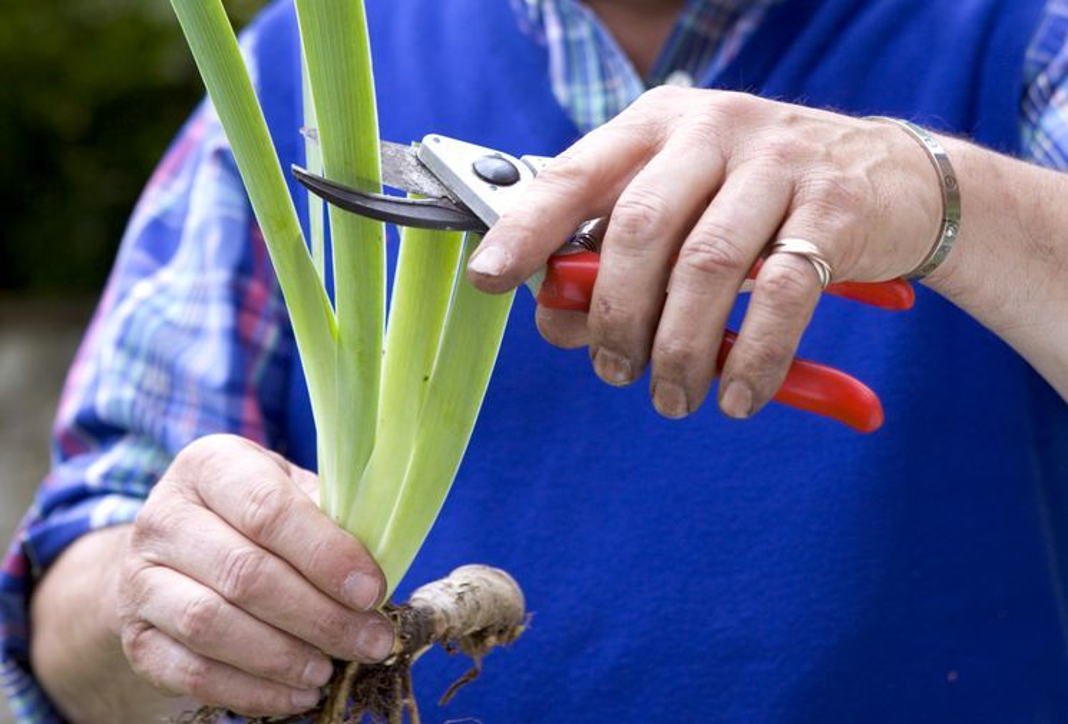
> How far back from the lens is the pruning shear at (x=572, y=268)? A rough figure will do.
651 mm
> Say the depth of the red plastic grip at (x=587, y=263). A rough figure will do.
652 mm
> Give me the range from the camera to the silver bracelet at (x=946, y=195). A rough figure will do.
687 mm
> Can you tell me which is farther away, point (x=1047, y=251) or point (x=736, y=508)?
point (x=736, y=508)
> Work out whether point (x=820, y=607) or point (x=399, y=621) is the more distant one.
point (x=820, y=607)
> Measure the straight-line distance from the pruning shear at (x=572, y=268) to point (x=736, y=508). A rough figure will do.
279 mm
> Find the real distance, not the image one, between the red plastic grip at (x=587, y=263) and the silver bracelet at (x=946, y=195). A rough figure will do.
129 mm
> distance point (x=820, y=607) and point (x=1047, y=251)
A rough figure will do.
208 mm
